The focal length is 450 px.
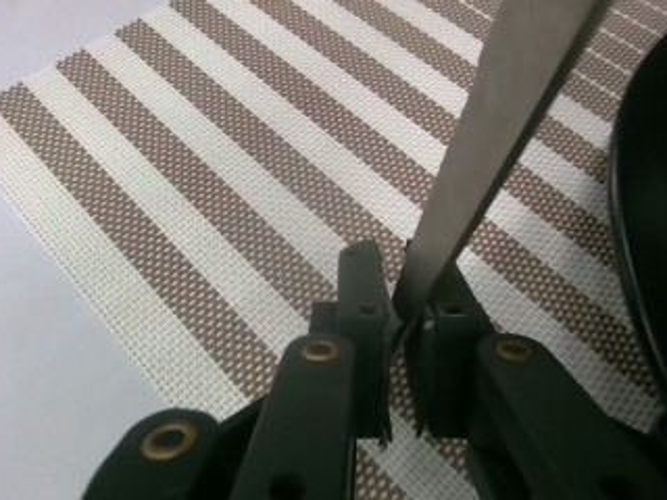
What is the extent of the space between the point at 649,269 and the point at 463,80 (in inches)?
3.41

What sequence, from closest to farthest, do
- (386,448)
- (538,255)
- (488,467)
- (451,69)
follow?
(488,467) → (386,448) → (538,255) → (451,69)

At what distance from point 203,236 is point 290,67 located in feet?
0.22

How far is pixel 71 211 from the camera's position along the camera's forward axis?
13.0 centimetres

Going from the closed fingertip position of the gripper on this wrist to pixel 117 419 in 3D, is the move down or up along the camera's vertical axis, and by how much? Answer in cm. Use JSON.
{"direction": "down", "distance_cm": 3.2}

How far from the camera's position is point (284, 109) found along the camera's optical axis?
5.73 inches

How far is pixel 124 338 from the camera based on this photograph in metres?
0.11

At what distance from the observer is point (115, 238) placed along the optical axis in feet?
0.41

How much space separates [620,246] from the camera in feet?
0.30

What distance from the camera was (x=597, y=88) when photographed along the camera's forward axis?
5.83 inches

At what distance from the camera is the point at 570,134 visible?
0.459 feet

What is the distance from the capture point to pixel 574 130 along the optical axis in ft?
0.46

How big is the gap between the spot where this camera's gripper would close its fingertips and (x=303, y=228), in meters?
0.03

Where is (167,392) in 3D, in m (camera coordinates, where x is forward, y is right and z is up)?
(0.108, -0.039, -0.034)

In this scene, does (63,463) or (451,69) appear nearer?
(63,463)

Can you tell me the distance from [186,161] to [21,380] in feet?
0.23

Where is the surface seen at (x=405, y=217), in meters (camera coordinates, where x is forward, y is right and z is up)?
(0.128, 0.020, 0.009)

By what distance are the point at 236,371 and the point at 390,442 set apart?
0.131ft

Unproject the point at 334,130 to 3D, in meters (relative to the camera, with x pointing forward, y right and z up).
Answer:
(0.141, 0.000, 0.037)

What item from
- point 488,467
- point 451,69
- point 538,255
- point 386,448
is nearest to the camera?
point 488,467

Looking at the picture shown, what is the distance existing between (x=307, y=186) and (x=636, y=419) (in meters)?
0.10

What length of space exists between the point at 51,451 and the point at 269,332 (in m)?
0.06

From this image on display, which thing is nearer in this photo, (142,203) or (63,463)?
(63,463)

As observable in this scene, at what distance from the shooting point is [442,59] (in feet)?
0.51

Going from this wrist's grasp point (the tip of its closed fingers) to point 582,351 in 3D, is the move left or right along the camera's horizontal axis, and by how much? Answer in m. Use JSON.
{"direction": "right", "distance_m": 0.049}

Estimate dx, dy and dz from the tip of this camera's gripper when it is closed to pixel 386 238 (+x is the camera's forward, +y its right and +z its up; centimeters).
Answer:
(1.2, 0.1, 1.1)
